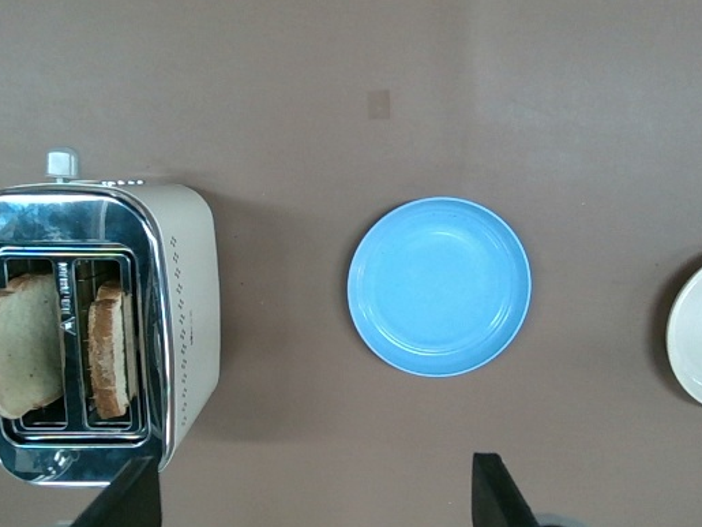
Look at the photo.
To tow the toaster toward the nearer side edge of the picture, do you pull it right?

No

Which edge of the photo, left or right, is the toaster nearer to?

Left

